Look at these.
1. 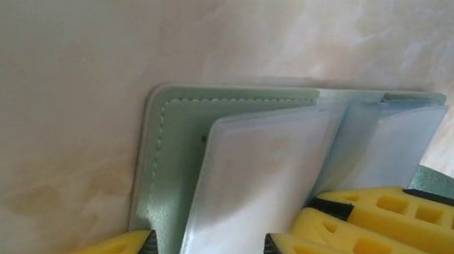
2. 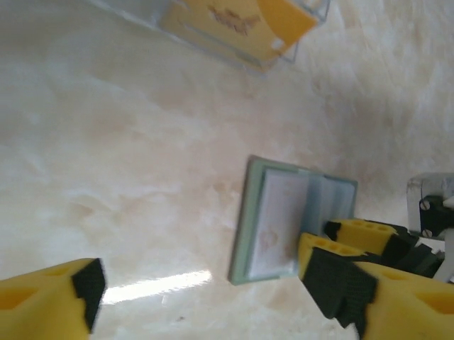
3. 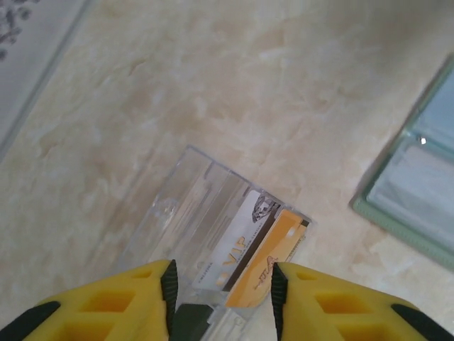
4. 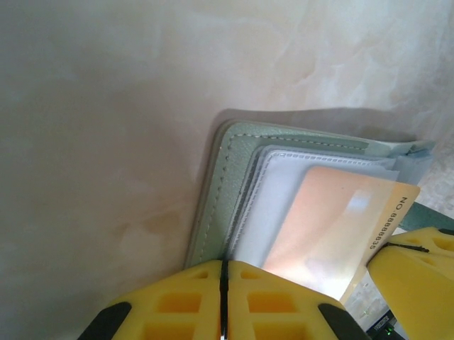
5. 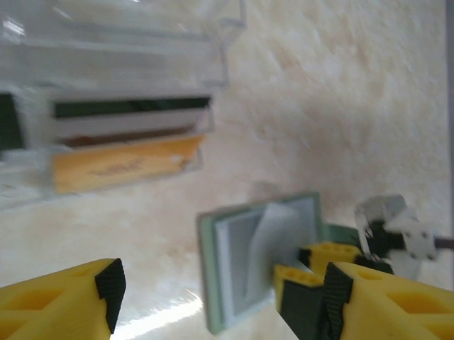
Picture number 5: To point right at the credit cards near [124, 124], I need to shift 54 mm to the left and 29 mm up.
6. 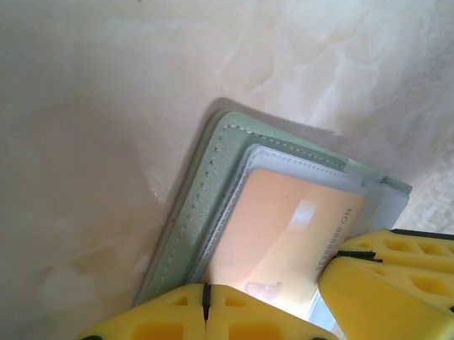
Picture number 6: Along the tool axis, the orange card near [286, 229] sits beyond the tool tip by 12 mm.
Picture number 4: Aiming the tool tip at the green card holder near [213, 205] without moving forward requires 3 mm to the left and 29 mm up.
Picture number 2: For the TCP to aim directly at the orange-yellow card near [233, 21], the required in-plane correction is 5 mm to the right and 81 mm up.
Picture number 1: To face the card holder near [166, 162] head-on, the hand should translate 11 mm to the left and 25 mm up.
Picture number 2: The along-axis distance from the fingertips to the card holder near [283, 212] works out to 138 mm.
